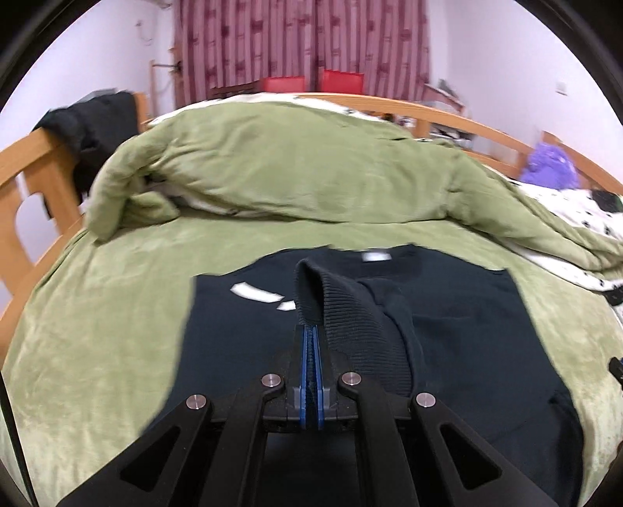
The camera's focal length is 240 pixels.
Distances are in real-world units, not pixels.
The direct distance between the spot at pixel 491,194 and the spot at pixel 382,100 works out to 51.7 centimeters.
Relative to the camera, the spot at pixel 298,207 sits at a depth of 46.7 centimeters.
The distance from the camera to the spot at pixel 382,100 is 65.9 centimeters.
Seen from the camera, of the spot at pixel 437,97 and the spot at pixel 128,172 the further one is the spot at pixel 437,97.
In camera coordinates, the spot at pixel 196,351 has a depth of 24.5 centimeters.
